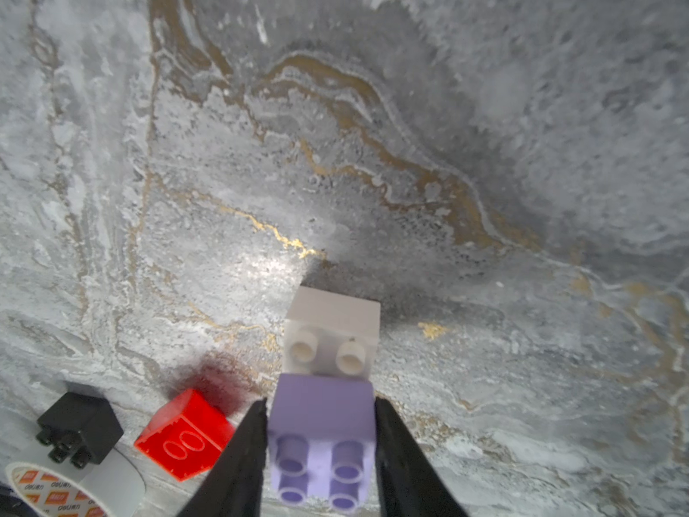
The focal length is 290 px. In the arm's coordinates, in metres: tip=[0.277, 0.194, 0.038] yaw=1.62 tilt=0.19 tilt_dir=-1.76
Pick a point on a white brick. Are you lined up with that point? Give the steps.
White brick: at (331, 327)
Where the gripper would land: (325, 417)
Error right in the picture ≈ -0.001 m
Error up in the picture ≈ 0.025 m
Picture right, in the arm's axes = (cos(yaw), sin(yaw)) = (cos(1.62), sin(1.62)) = (-0.049, 0.999)
Picture up, in the arm's axes = (-sin(yaw), cos(yaw)) = (-0.999, -0.049)
Move = error right * picture right + error up * picture up = -0.001 * (-0.049, 0.999) + 0.025 * (-0.999, -0.049) = (-0.025, -0.002) m
New position = tip + move = (0.277, 0.194) + (-0.025, -0.002) = (0.252, 0.192) m
Distance to move = sqrt((-0.025)^2 + (-0.002)^2) = 0.025 m
Lined up (within 0.02 m)? 0.025 >= 0.02, so no
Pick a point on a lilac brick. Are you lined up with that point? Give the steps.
Lilac brick: at (320, 439)
Where the gripper would land: (325, 417)
Error right in the picture ≈ 0.000 m
Error up in the picture ≈ 0.009 m, ignoring height (the point only appears below the landing spot because of the viewpoint)
Picture right, in the arm's axes = (cos(yaw), sin(yaw)) = (cos(1.62), sin(1.62)) = (-0.049, 0.999)
Picture up, in the arm's axes = (-sin(yaw), cos(yaw)) = (-0.999, -0.049)
Move = error right * picture right + error up * picture up = 0.000 * (-0.049, 0.999) + 0.009 * (-0.999, -0.049) = (-0.009, 0.000) m
New position = tip + move = (0.277, 0.194) + (-0.009, 0.000) = (0.268, 0.194) m
Distance to move = sqrt((-0.009)^2 + 0.000^2) = 0.009 m
Lined up (within 0.02 m)? 0.009 < 0.02, so yes
